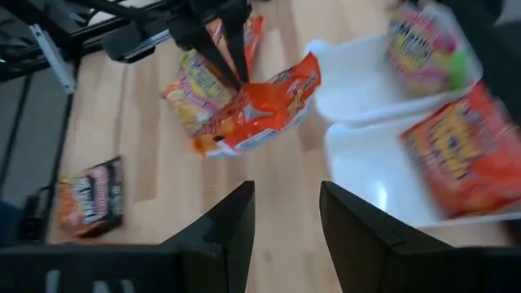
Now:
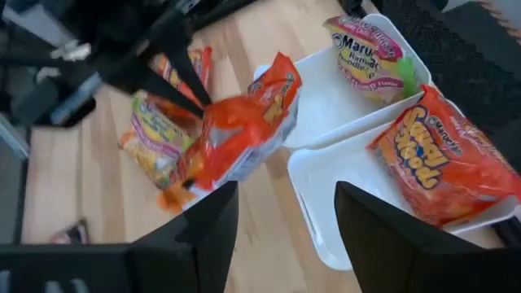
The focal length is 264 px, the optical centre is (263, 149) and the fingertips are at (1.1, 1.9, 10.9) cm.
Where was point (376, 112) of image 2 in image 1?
[418, 101]
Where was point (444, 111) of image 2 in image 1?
[487, 108]
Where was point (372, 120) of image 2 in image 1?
[412, 109]
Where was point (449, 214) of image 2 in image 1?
[469, 205]
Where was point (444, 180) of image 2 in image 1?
[472, 173]
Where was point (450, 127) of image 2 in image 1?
[489, 124]
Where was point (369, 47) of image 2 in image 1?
[425, 38]
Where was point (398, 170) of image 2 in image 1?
[427, 160]
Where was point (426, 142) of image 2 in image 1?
[461, 136]
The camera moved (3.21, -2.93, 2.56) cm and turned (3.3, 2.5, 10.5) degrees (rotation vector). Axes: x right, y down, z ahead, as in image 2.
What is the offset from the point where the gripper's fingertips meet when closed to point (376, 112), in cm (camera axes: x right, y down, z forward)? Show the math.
Same point in image 1: (418, 101)
Lens distortion: small
With the camera's turn undone = (418, 101) rotated by (-3.3, -2.5, -10.5) degrees = (392, 92)
Shift in y = 92 − 112 = -20 px
Pixels from centre = 92 − 149 = -57 px
Depth = (focal length × move down − pixels from centre × move ahead) ÷ shift = (264 × (-2.93) − (-57) × 2.56) ÷ (-20) = (-773.52 − (-145.92)) ÷ (-20) = -627.6 ÷ (-20) = 31.4 cm
Right of the camera = (x − centre x) × depth ÷ focal length = (376 − 263) × 31.4 ÷ 264 = 13.4 cm
Down from the camera = (y − centre y) × depth ÷ focal length = (112 − 149) × 31.4 ÷ 264 = -4.4 cm
Offset = (right, down, depth) − fingertips = (13.4, -4.4, 31.4) − (1.1, 1.9, 10.9) = (12.3, -6.3, 20.5) cm
Is that point where the fingertips would close? no
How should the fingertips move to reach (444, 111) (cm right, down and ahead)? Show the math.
Same point in image 1: (487, 108)
Lens distortion: small
With the camera's turn undone = (487, 108) rotated by (-3.3, -2.5, -10.5) degrees = (456, 87)
Shift in y = 87 − 111 = -24 px
Pixels from centre = 87 − 149 = -62 px
Depth = (focal length × move down − pixels from centre × move ahead) ÷ shift = (264 × (-2.93) − (-62) × 2.56) ÷ (-24) = (-773.52 − (-158.72)) ÷ (-24) = -614.8 ÷ (-24) = 25.6 cm
Right of the camera ≈ 17.7 cm
Down from the camera ≈ -3.8 cm
Offset = (right, down, depth) − fingertips = (17.7, -3.8, 25.6) − (1.1, 1.9, 10.9) = (16.6, -5.7, 14.7) cm
Is that point where the fingertips would close? no
